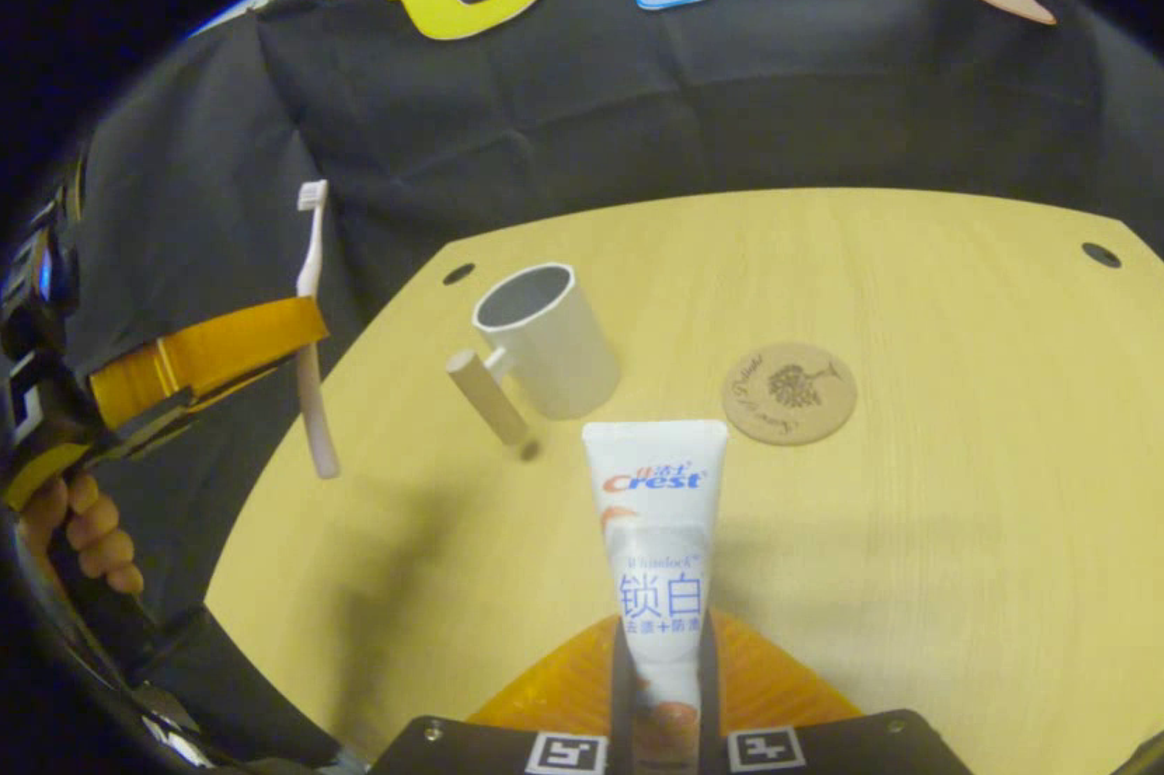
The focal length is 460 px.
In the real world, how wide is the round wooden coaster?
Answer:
Approximately 0.090 m.
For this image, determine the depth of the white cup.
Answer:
Approximately 0.259 m.
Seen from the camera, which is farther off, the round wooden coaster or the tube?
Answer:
The round wooden coaster.
